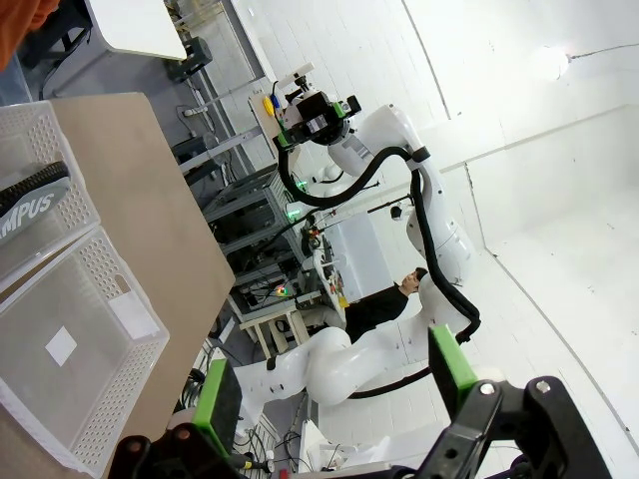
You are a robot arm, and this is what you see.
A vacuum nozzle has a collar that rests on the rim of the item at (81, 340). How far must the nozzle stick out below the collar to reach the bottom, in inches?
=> 2.7
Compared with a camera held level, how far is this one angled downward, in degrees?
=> 11
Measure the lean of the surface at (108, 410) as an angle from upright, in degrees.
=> 7
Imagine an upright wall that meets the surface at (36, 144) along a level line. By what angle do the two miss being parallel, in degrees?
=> 11
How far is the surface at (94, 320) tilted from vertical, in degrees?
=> 88
